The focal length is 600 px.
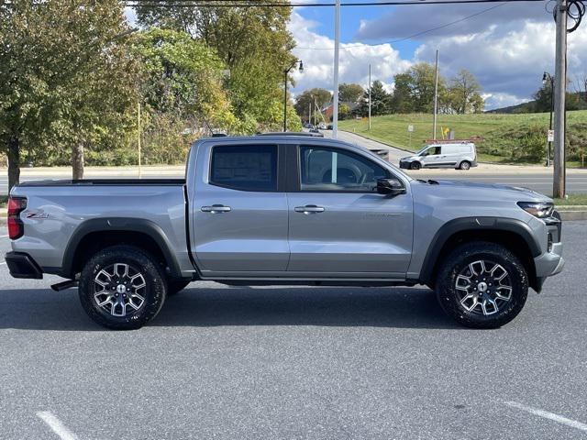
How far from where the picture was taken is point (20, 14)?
1603 cm

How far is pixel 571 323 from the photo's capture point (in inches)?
235

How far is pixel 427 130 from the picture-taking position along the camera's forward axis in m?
76.7

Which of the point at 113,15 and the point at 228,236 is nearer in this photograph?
the point at 228,236

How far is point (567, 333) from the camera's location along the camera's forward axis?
5637 mm

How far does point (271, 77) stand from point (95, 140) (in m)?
35.9

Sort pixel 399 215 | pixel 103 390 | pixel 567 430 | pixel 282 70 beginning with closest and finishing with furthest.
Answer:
pixel 567 430
pixel 103 390
pixel 399 215
pixel 282 70

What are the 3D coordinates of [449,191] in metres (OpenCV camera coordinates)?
(1.50, -0.28, 5.72)

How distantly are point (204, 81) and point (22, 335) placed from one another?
39.4m

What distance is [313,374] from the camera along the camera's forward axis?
15.2 feet

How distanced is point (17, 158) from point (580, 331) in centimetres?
1659

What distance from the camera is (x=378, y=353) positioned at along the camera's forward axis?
16.8 feet

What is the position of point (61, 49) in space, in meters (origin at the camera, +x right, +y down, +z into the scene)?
(-6.24, -4.61, 16.05)

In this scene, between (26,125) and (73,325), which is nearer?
(73,325)

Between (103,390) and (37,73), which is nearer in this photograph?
(103,390)

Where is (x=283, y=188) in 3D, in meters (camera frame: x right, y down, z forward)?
(-0.09, -0.31, 5.77)

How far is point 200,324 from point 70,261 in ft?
4.66

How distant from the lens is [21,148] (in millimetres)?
17984

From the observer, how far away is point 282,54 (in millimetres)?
58750

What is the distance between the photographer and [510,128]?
63.1 metres

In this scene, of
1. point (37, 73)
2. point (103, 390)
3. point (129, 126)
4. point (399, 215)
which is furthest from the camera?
point (129, 126)

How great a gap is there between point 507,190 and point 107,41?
567 inches

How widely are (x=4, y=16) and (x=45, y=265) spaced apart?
13.0m
